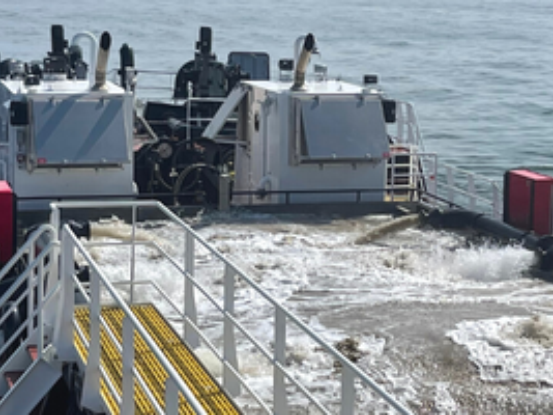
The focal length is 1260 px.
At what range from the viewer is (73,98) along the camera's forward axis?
15.2m

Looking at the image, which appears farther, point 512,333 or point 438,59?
point 438,59

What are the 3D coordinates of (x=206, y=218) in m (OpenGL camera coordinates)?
(-0.84, -0.14, -15.27)

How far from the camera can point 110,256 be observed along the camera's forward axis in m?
13.4

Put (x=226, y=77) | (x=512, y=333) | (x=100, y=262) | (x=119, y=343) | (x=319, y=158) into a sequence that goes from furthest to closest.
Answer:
(x=226, y=77) → (x=319, y=158) → (x=100, y=262) → (x=512, y=333) → (x=119, y=343)

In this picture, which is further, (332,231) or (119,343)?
(332,231)

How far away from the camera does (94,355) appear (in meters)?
7.23

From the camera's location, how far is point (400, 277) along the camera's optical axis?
12.6 meters

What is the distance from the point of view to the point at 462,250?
13.5m

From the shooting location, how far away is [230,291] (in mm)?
7740

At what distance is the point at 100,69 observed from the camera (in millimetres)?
15036

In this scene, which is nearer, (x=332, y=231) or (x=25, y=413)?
(x=25, y=413)

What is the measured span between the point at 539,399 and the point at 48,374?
11.1 ft

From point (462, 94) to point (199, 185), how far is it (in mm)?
29580

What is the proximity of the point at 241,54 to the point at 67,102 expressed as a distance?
8.54m

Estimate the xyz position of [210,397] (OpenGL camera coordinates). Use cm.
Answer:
(-38, -108, -726)

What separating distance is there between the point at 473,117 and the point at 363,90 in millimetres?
24844

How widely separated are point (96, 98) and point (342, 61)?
38098 mm

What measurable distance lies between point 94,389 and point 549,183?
8103mm

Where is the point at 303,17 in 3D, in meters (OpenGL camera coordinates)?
(1.56, 10.98, -73.22)

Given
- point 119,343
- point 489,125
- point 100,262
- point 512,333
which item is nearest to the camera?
point 119,343

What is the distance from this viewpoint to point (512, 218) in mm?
14684

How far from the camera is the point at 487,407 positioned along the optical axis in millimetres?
8664
